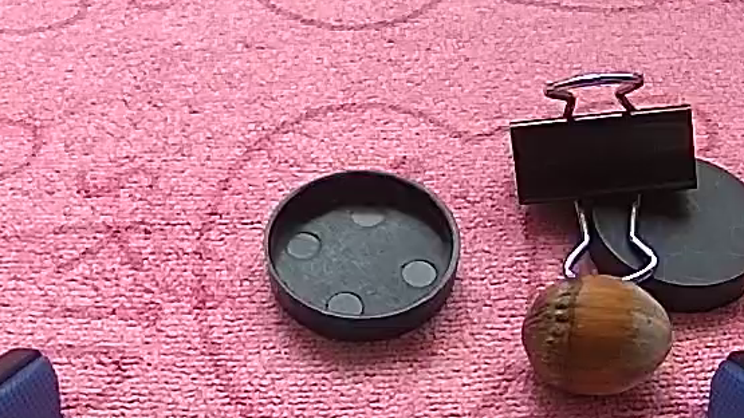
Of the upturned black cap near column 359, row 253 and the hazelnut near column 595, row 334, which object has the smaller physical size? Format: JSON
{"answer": "hazelnut"}
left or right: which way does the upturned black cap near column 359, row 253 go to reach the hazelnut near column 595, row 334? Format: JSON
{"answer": "right"}
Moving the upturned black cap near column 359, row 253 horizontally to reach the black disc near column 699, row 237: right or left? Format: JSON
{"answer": "right"}
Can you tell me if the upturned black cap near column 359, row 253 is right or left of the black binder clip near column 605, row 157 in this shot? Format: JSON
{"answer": "left"}
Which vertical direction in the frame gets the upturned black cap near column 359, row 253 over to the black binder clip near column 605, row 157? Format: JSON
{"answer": "up"}
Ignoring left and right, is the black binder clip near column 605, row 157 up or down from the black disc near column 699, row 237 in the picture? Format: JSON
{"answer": "up"}
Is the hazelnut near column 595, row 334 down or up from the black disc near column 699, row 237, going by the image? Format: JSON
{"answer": "down"}
